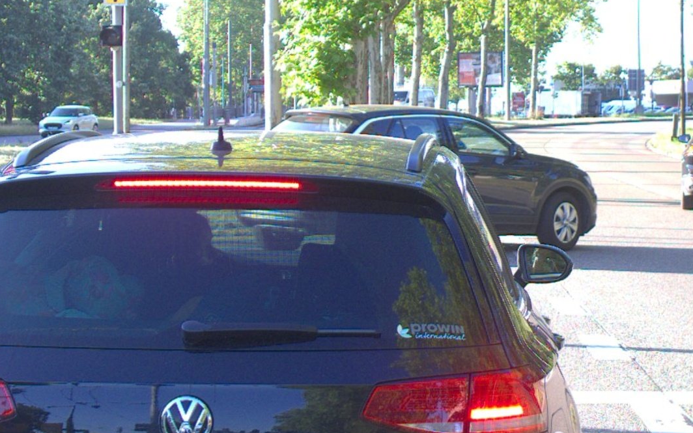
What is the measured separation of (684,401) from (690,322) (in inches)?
176

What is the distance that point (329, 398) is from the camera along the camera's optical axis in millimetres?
4782

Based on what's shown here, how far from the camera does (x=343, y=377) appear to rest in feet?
15.7

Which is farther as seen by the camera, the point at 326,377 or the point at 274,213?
the point at 274,213

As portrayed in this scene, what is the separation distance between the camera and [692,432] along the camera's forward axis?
1075 centimetres

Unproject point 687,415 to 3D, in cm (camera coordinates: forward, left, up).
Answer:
(1125, -172, -100)

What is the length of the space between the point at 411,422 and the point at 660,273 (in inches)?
651

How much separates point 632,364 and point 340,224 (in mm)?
8641

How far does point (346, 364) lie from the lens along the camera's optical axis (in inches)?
186

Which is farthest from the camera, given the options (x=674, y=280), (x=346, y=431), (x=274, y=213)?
(x=674, y=280)

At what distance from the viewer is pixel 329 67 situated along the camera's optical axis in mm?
40479

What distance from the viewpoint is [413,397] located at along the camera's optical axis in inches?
188

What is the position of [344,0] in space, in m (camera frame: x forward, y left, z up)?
(40.86, 0.03, 3.93)

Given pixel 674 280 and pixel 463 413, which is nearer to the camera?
pixel 463 413

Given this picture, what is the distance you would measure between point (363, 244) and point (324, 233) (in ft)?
0.68

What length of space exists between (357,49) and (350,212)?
35.9 meters

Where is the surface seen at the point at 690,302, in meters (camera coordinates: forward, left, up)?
(17.96, -2.78, -0.69)

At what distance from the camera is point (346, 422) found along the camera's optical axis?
15.5 ft

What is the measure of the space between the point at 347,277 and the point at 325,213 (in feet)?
0.98

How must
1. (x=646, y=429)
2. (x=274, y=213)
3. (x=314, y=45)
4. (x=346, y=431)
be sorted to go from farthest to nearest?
(x=314, y=45) > (x=646, y=429) > (x=274, y=213) > (x=346, y=431)

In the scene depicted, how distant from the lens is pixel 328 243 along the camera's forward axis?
481cm

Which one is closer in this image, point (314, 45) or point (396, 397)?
point (396, 397)

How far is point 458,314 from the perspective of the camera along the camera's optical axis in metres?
4.94
